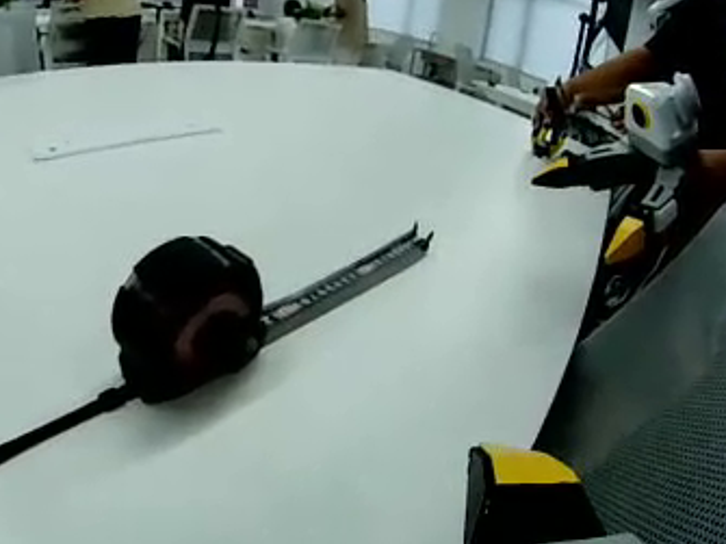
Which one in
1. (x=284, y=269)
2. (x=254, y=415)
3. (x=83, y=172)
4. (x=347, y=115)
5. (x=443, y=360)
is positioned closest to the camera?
(x=254, y=415)

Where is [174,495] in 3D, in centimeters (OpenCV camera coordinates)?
(-8.3, 11.1, 19.2)

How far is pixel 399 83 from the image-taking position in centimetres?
150.8

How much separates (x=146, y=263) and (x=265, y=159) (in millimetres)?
405

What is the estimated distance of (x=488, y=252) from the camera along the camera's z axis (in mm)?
517

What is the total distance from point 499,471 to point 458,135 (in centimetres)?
98.2

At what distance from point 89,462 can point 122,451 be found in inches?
0.72

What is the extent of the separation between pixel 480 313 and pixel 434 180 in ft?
1.047

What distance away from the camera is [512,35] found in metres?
5.121

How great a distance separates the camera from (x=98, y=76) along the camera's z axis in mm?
833

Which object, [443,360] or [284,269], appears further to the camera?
[284,269]

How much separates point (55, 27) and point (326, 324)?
12.450 feet

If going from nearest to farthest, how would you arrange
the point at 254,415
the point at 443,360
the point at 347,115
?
the point at 254,415, the point at 443,360, the point at 347,115

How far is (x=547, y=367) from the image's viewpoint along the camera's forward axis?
36.5 cm

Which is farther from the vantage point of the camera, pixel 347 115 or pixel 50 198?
pixel 347 115

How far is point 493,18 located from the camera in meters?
5.181

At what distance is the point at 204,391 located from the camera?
0.252 meters

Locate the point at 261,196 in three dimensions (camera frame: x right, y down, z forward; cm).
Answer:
(-11.0, -8.3, 48.7)

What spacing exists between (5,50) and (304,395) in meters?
1.214

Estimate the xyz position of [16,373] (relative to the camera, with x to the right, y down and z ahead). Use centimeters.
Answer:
(-19.6, 6.6, 20.8)

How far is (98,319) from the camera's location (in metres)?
0.269

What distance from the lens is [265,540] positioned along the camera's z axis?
18.9 centimetres
